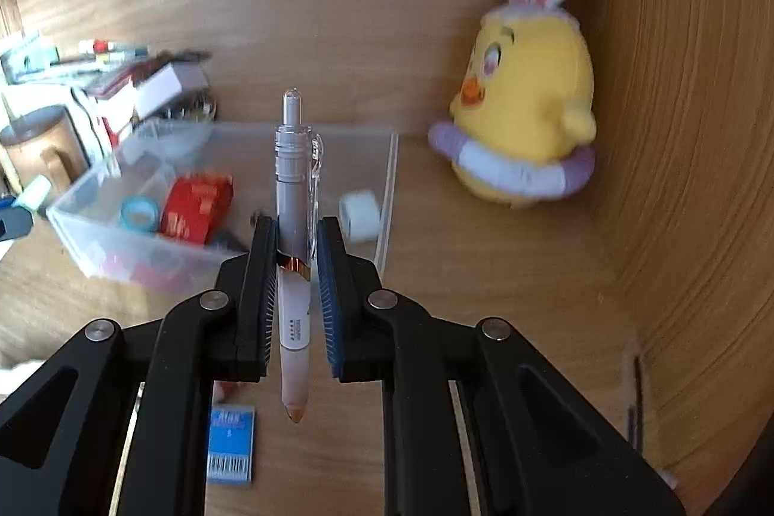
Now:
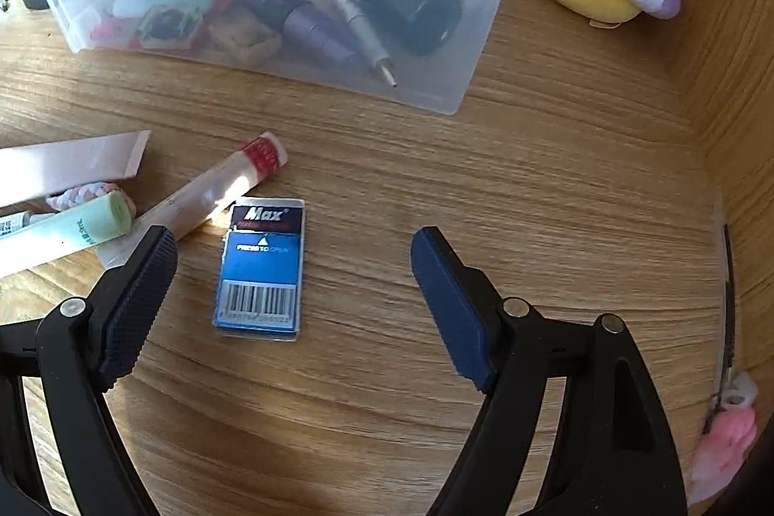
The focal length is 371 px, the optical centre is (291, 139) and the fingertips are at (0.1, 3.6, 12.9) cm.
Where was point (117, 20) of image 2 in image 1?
[118, 257]
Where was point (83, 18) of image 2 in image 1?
[91, 252]
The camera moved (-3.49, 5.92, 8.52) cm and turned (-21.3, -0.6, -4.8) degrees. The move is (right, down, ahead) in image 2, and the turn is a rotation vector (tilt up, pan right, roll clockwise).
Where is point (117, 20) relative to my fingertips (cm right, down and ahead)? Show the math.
Match in image 1: (118, 257)
Lens distortion: too large to triangulate
Estimated depth ≈ 19.6 cm
Right of the camera ≈ -10.4 cm
Down from the camera ≈ -7.1 cm
Offset = (right, down, depth) − fingertips = (-10.4, -7.1, 19.6) − (0.1, 3.6, 12.9) = (-10.5, -10.7, 6.7) cm
Would closing now pinch that exact spot? no
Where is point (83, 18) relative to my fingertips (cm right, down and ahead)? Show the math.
Match in image 1: (91, 252)
Lens distortion: too large to triangulate
Estimated depth ≈ 20.2 cm
Right of the camera ≈ -13.4 cm
Down from the camera ≈ -7.8 cm
Offset = (right, down, depth) − fingertips = (-13.4, -7.8, 20.2) − (0.1, 3.6, 12.9) = (-13.5, -11.4, 7.3) cm
Would closing now pinch that exact spot? no
